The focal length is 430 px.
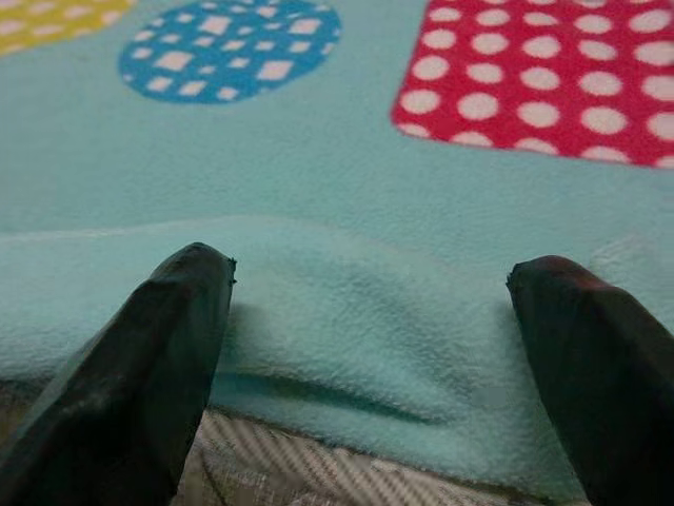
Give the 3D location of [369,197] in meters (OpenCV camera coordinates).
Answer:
(0.013, -0.020, 0.171)

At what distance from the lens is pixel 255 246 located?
131 mm

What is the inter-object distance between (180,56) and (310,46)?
0.077 meters

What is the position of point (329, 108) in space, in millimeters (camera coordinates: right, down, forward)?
(-4, -69, 211)

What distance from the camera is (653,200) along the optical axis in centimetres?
16.2

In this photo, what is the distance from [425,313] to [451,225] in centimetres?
5.5

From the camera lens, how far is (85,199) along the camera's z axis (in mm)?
181

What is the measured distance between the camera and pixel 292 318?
0.115m

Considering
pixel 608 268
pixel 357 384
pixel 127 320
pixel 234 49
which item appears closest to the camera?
pixel 127 320

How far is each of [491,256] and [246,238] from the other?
0.271 feet

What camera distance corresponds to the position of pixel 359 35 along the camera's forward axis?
25.2 centimetres

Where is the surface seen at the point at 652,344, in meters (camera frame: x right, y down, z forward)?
(0.046, 0.014, 0.063)

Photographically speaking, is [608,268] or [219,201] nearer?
[608,268]

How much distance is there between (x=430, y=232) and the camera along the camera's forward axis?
0.157 m

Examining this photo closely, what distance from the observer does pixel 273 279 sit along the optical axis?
0.123 meters

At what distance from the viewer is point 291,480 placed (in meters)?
0.113

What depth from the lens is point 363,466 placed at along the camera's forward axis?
0.109 metres

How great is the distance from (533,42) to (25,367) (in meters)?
0.267

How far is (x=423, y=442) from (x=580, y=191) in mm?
118

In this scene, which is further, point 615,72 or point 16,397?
point 615,72

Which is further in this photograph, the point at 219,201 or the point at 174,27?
the point at 174,27

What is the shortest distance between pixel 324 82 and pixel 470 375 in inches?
6.71

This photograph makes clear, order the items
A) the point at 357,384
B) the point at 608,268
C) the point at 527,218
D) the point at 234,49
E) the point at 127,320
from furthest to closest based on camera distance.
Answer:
the point at 234,49 > the point at 527,218 > the point at 608,268 > the point at 357,384 > the point at 127,320
